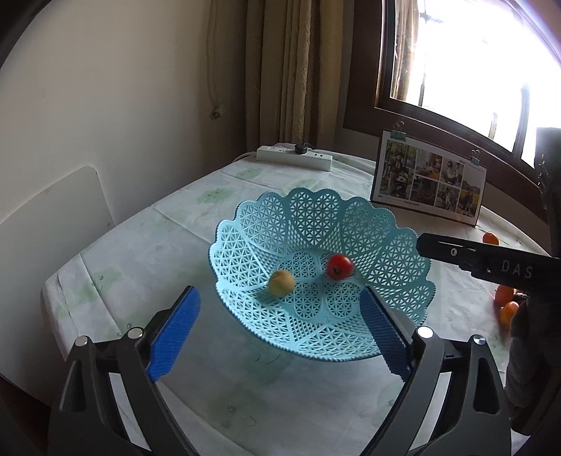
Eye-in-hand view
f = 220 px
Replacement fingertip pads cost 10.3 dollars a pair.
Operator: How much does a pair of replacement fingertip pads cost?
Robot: A pair costs 10.3 dollars.
Operator: depth from camera for the blue lattice basket seen at x=396, y=232
Answer in millimeters. Roughly is fine. Answer in a sentence.
Robot: The distance from the camera to the blue lattice basket seen at x=396, y=232 is 230 mm.
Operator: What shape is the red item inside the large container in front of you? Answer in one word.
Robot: Round
Operator: How much distance separates the camera from pixel x=105, y=237? Answer in millimeters. Roughly is fine. Answer in a sentence.
Robot: In this image, the depth of pixel x=105, y=237 is roughly 257 mm.
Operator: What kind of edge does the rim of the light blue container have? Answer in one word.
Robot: Scalloped
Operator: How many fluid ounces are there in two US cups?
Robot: There are 16 US fluid ounces in two US cups.
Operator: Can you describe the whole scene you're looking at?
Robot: I'm looking at a pale tabletop with a large light blue container in the middle, holding a red item and a tan one. Behind it are a white power strip and a standing board covered in photos, with brown curtains and a bright window further back. Blue-tipped gripper fingers reach in from the bottom, and a black arm-like part and some small orange and red items are on the right.
